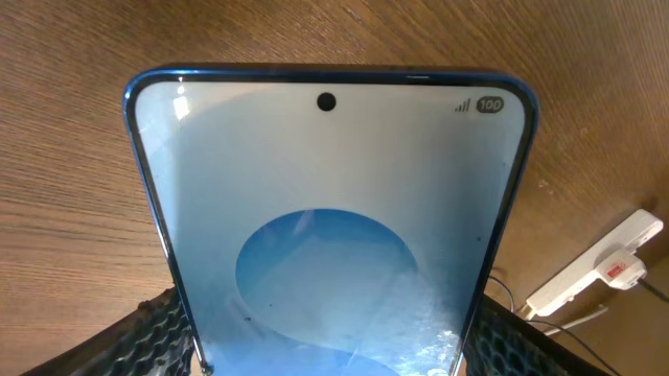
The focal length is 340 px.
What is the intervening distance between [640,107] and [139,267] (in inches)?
16.21

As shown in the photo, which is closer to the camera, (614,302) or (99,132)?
(99,132)

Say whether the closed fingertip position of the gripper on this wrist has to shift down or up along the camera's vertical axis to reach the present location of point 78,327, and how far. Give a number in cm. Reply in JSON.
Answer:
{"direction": "down", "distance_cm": 5.2}

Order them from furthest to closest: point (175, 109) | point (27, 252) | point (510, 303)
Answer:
point (510, 303)
point (27, 252)
point (175, 109)

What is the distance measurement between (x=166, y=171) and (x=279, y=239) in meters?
0.027

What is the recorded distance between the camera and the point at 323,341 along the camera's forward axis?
0.303ft

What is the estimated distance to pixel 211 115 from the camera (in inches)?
2.48

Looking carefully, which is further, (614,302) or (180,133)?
(614,302)

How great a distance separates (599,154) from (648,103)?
0.054 m

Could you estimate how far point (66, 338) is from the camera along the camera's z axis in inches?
8.25

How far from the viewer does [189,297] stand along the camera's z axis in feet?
0.277

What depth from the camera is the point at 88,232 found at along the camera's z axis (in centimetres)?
17.0

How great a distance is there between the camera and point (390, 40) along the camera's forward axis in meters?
0.167

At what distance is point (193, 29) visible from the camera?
0.133 metres

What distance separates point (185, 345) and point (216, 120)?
0.197ft

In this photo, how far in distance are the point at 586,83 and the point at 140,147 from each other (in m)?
0.294

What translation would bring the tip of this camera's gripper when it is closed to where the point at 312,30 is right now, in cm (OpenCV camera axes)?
(-0.9, -10.4, 5.5)

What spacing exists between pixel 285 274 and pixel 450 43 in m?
0.159

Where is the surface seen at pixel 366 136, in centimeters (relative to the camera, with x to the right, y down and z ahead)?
(0.6, -1.0, 6.3)

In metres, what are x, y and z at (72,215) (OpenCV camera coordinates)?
(-0.126, 0.013, 0.161)

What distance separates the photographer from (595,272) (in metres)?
0.475

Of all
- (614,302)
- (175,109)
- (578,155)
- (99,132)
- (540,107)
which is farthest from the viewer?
(614,302)

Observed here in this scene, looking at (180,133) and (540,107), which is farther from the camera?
(540,107)

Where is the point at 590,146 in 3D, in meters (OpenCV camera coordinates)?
(0.233, -0.038, 0.307)

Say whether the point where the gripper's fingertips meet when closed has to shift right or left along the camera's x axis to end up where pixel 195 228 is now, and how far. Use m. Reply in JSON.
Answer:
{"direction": "left", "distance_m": 0.030}

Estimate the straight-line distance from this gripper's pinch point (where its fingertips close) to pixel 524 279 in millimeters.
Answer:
458

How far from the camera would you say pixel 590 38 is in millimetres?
219
